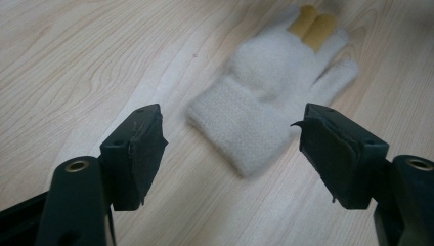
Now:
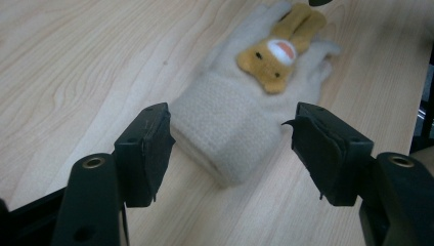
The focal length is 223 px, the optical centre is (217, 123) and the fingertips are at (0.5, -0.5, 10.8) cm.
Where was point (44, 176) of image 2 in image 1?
[79, 152]
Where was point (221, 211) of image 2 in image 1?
[241, 201]
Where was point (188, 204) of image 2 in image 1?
[210, 191]
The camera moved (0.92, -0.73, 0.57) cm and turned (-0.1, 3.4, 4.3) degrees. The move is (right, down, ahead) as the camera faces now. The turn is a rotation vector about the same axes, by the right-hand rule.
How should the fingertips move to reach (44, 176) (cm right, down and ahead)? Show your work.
In image 1: (79, 152)
Lens distortion: small
With the camera's turn undone = (79, 152) rotated by (0.1, -3.4, -4.3) degrees = (63, 164)
Shift in x = 63 − 44 = 19 px
Pixels from centre = 63 − 217 = -154 px
Depth = (focal length × move right − pixels from centre × move ahead) / shift = (223 × 0.92 − (-154) × 0.57) / 19 = (205.16 − (-87.78)) / 19 = 292.94 / 19 = 15.4 cm
Right of the camera ≈ -12.1 cm
Down from the camera ≈ 3.7 cm
Offset = (right, down, depth) − fingertips = (-12.1, 3.7, 15.4) − (0.5, -0.5, 10.8) = (-12.6, 4.2, 4.6) cm
Would closing now pinch that exact spot? no
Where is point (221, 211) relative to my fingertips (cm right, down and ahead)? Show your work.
In image 1: (241, 201)
Lens distortion: small
With the camera's turn undone = (241, 201) rotated by (0.1, -3.4, -4.3) degrees = (233, 199)
Shift in x = 233 − 221 = 12 px
Pixels from centre = 233 − 217 = 16 px
Depth = (focal length × move right − pixels from centre × move ahead) / shift = (223 × 0.92 − 16 × 0.57) / 12 = (205.16 − 9.12) / 12 = 196.04 / 12 = 16.3 cm
Right of the camera = (x − centre x) × depth / focal length = (221 − 217) × 16.3 / 223 = 0.3 cm
Down from the camera = (y − centre y) × depth / focal length = (211 − 123) × 16.3 / 223 = 6.4 cm
Offset = (right, down, depth) − fingertips = (0.3, 6.4, 16.3) − (0.5, -0.5, 10.8) = (-0.2, 6.9, 5.5) cm
Would closing now pinch that exact spot? no
